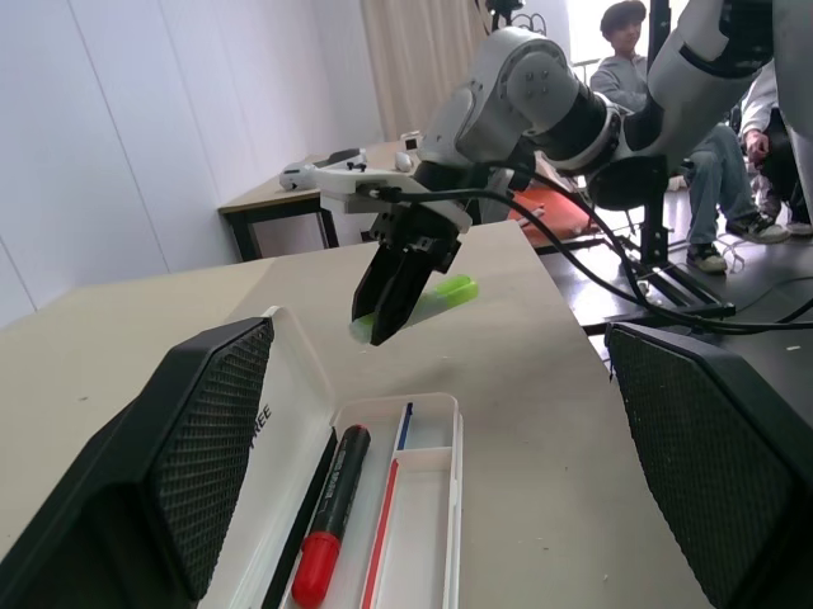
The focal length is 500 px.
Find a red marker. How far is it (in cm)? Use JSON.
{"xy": [323, 542], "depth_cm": 24.0}
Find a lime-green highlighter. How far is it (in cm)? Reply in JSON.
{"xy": [452, 292], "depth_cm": 38.1}
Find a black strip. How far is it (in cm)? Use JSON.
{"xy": [318, 478], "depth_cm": 29.4}
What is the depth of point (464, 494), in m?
0.266
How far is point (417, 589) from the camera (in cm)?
21.8
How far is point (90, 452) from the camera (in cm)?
6.0
